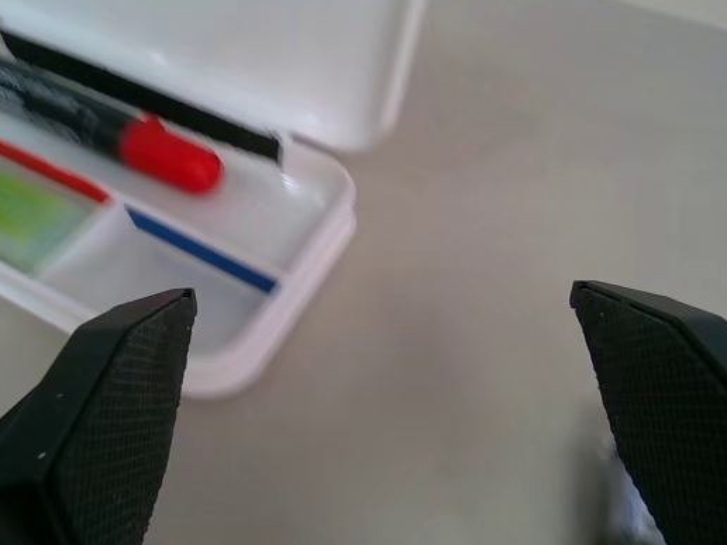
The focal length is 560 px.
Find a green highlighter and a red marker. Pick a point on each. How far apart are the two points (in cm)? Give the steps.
Green highlighter: pixel (13, 213), depth ≈ 18.6 cm
Red marker: pixel (9, 86), depth ≈ 21.7 cm
Difference in the image plane ≈ 5.6 cm
Depth difference = 21.7 − 18.6 = 3.1 cm
Total distance = √(difference in the image plane² + depth difference²) = √(5.6² + 3.1²) = 6.4 cm
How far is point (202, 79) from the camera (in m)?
0.21
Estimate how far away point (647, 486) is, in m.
0.08
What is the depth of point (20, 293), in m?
0.17
